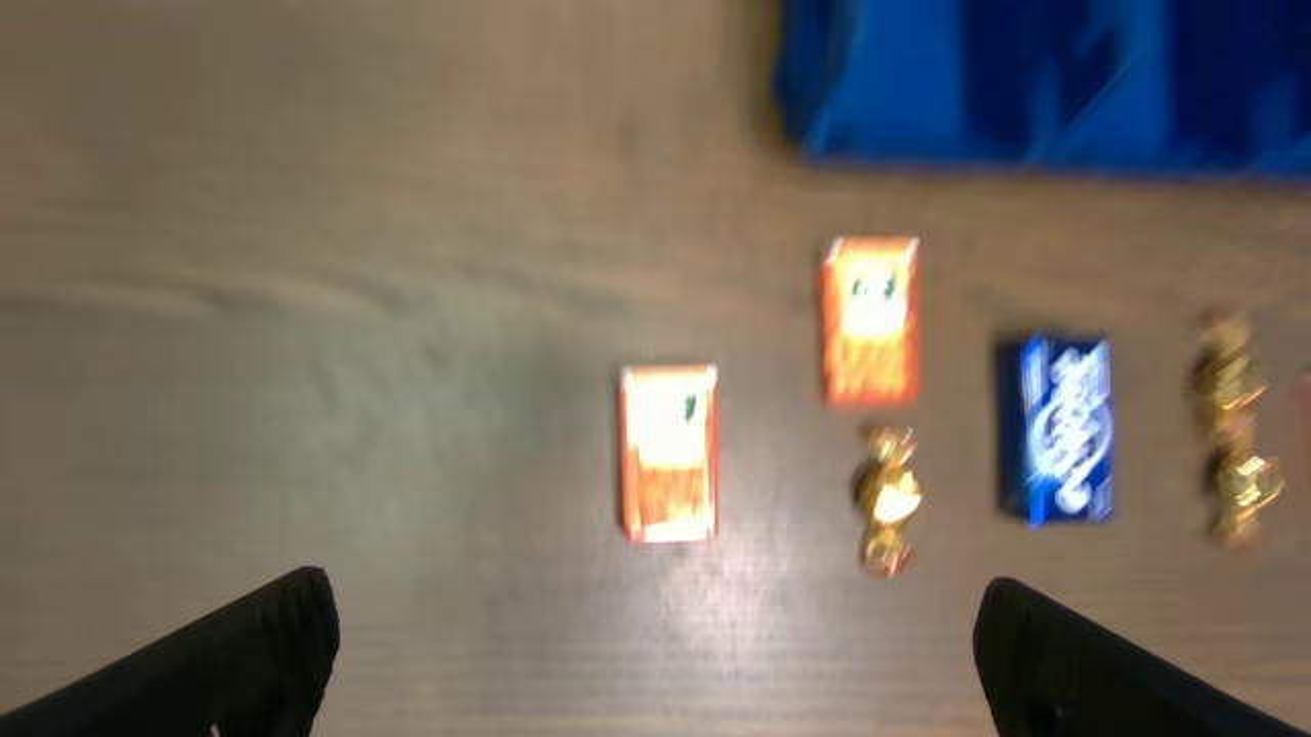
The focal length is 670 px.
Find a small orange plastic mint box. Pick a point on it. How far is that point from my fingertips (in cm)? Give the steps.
Where the fingertips would meet: pixel (642, 615), depth ≈ 9.6 cm
Small orange plastic mint box: pixel (871, 279), depth ≈ 28.3 cm
Ahead = object depth − fingertip depth = 28.3 − 9.6 = 18.7 cm
Right of the fingertips ≈ 9.8 cm
Down from the fingertips ≈ -7.5 cm
Distance = √(ahead² + right² + down²) = √(18.7² + 9.8² + (-7.5)²) = 22.4 cm
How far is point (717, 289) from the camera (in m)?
0.280
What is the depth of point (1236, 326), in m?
0.311
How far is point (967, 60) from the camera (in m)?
0.282
